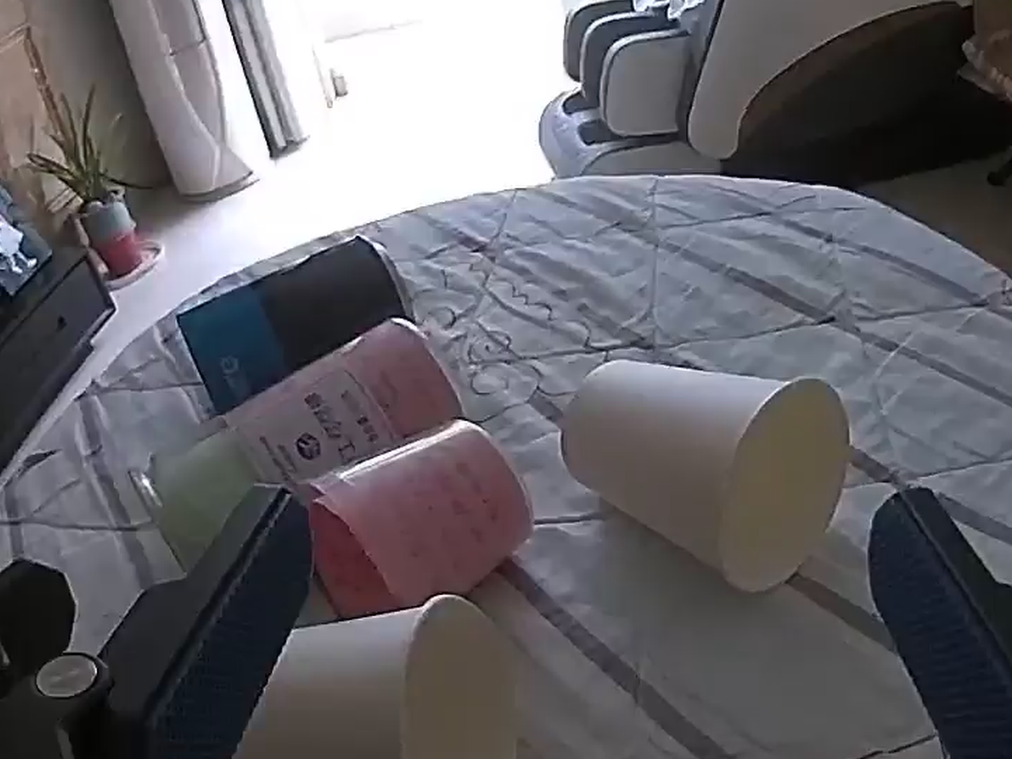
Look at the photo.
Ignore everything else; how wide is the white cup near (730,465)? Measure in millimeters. Best guess: 61 mm.
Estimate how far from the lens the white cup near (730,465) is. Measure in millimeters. The depth is 253 mm.
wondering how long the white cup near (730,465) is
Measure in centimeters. It's about 10.1 cm long.
